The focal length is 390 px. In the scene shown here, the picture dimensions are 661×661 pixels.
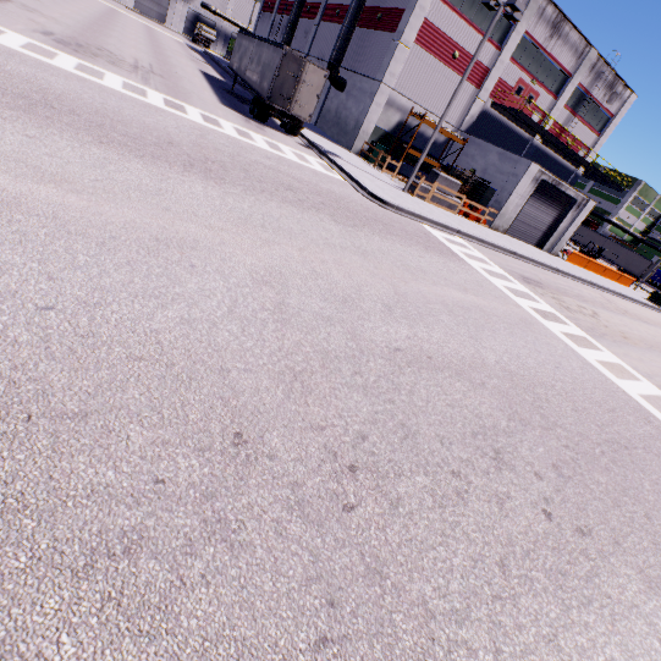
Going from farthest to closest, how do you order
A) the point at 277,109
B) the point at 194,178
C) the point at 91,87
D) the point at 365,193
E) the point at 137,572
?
the point at 277,109
the point at 365,193
the point at 91,87
the point at 194,178
the point at 137,572

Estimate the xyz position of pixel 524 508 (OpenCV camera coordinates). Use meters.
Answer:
(2.33, 2.12, 4.70)

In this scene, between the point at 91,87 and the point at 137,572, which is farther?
the point at 91,87

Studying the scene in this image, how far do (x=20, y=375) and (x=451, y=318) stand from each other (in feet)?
25.6

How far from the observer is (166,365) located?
416cm

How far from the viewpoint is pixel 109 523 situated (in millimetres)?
2814

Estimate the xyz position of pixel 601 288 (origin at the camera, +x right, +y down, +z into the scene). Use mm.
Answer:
(20400, -3149, 28163)

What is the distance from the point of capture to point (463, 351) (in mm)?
7744

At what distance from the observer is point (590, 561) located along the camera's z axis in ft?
14.6

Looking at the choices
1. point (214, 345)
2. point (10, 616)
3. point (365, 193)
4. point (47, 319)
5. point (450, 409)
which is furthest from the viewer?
point (365, 193)

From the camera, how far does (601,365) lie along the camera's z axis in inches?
442

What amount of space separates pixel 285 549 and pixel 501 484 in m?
3.03

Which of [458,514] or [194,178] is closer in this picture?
[458,514]

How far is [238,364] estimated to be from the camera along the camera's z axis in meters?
4.63

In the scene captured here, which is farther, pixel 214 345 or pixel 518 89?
pixel 518 89

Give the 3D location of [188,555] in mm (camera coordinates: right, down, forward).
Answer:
(-967, 1539, 2854)

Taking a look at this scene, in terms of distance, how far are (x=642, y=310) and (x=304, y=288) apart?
1280 inches

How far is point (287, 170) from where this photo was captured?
47.5 feet

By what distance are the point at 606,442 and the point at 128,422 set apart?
7860 mm

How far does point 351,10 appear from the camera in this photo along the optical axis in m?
26.6

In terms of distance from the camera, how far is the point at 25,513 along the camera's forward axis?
105 inches

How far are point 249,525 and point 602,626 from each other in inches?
140

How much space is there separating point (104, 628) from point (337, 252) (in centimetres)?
796
